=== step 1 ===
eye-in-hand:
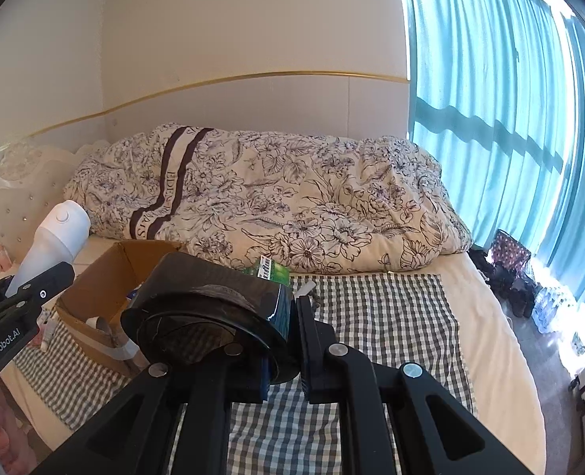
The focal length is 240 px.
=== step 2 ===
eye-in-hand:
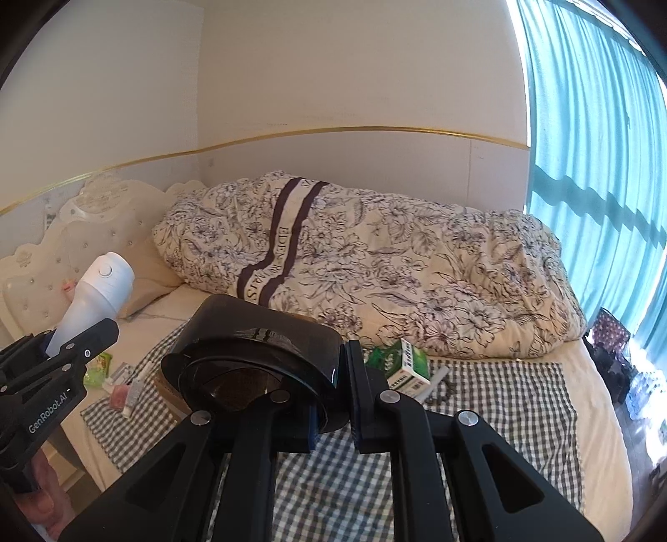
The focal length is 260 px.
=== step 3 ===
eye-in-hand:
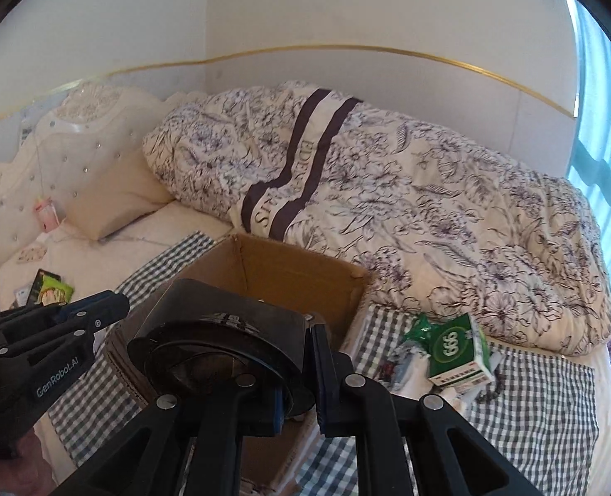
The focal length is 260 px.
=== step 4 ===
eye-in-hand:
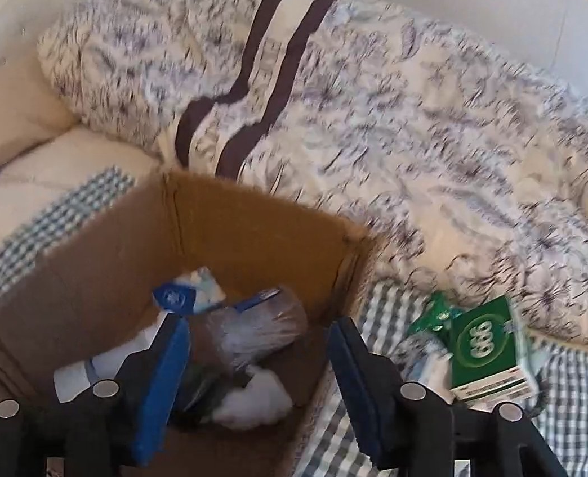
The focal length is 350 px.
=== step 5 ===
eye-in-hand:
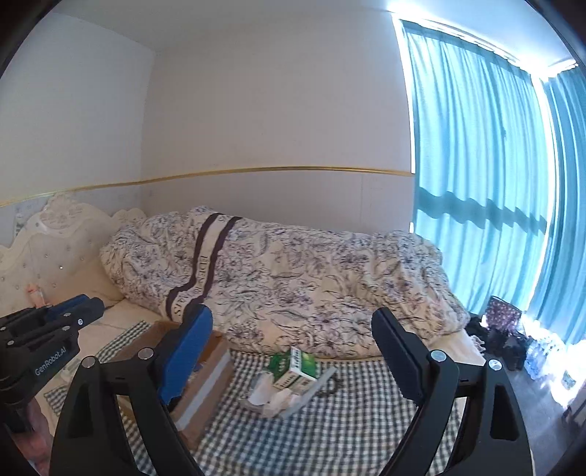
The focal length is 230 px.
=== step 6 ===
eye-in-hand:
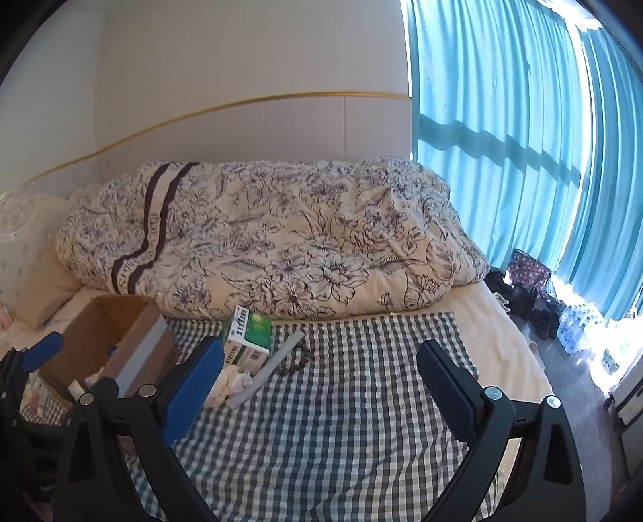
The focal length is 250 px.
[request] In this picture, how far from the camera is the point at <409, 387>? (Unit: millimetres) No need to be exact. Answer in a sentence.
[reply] The camera is separated from the point at <409, 387> by 371 millimeters.
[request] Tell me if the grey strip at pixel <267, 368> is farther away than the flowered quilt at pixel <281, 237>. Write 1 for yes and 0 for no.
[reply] 0
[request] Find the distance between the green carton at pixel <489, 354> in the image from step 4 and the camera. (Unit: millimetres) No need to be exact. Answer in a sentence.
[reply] Relative to the camera, the green carton at pixel <489, 354> in the image from step 4 sits at a depth of 286 millimeters.
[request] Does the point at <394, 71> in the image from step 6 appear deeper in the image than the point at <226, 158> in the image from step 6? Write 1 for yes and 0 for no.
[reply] 0
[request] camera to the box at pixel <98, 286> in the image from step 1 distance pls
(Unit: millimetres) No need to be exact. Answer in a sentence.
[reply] The camera is separated from the box at pixel <98, 286> in the image from step 1 by 441 millimeters.
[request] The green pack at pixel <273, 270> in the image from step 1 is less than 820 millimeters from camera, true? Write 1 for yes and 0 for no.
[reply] 1
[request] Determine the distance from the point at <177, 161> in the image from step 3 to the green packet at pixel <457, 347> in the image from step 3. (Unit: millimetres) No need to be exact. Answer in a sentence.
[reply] As the crow flies, the point at <177, 161> in the image from step 3 to the green packet at pixel <457, 347> in the image from step 3 is 824 millimeters.
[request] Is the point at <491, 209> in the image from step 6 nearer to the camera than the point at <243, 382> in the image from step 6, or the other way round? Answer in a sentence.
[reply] Comparing the point at <243, 382> in the image from step 6 and the point at <491, 209> in the image from step 6, the smaller distance from the camera belongs to the point at <243, 382> in the image from step 6.
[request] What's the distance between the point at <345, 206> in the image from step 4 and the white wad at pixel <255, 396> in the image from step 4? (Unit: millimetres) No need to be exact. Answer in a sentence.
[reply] Measured in 3D, the distance from the point at <345, 206> in the image from step 4 to the white wad at pixel <255, 396> in the image from step 4 is 263 millimeters.
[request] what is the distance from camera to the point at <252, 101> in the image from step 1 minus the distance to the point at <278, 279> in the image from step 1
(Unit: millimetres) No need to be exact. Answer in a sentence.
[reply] The additional distance from the camera to the point at <252, 101> in the image from step 1, beyond the point at <278, 279> in the image from step 1, is 685 millimeters.
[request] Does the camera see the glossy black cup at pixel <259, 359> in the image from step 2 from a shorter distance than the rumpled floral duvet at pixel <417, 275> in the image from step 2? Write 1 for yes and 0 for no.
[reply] 1
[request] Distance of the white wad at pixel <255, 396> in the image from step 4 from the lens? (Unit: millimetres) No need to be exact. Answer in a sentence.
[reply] The camera is separated from the white wad at pixel <255, 396> in the image from step 4 by 270 millimeters.
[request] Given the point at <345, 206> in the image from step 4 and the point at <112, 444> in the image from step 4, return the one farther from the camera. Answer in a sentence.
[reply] Between the point at <345, 206> in the image from step 4 and the point at <112, 444> in the image from step 4, the more distant from the lens is the point at <345, 206> in the image from step 4.
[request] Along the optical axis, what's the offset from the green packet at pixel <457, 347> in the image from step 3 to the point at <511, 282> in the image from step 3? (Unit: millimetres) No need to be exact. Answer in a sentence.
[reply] Behind the green packet at pixel <457, 347> in the image from step 3, at a greater camera distance, sits the point at <511, 282> in the image from step 3, by 89 millimeters.
